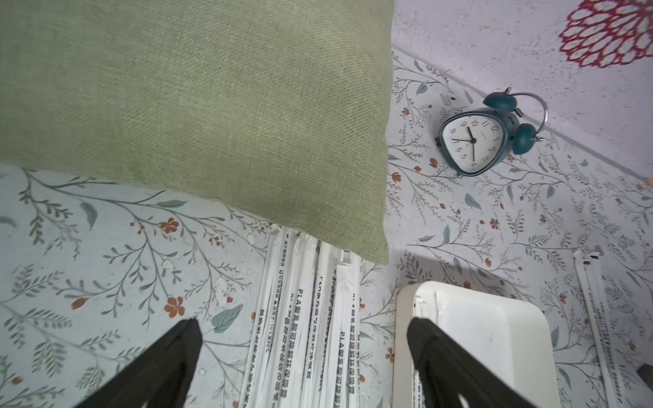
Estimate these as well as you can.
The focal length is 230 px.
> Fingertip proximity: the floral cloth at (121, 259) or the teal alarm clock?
That would be the floral cloth.
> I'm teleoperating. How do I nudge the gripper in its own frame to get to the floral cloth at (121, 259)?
It's 0.179 m to the left, 0.056 m down and 0.108 m forward.
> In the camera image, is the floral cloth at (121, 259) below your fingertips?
No.
